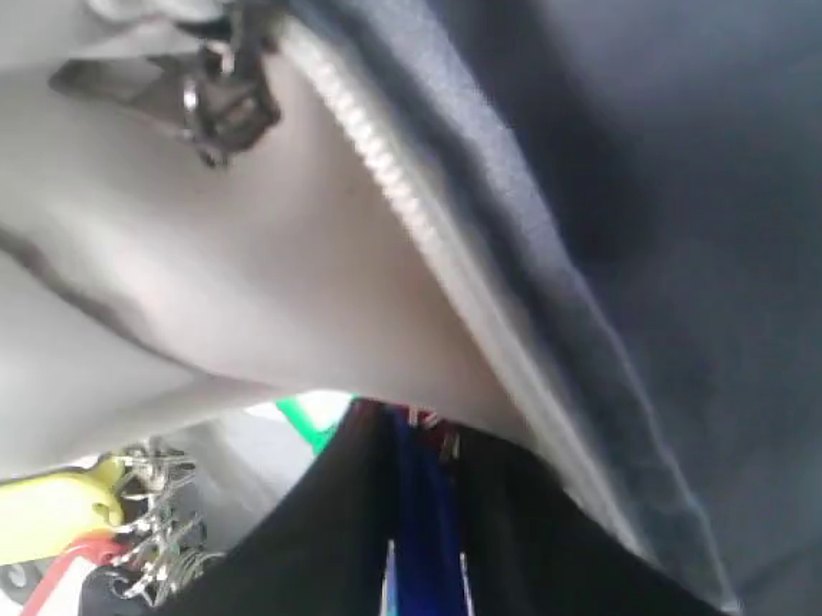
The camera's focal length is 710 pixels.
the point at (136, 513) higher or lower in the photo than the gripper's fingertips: lower
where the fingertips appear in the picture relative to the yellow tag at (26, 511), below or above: above
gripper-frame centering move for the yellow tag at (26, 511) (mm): 99 to the left, then 52 down
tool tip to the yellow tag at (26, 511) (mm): 121
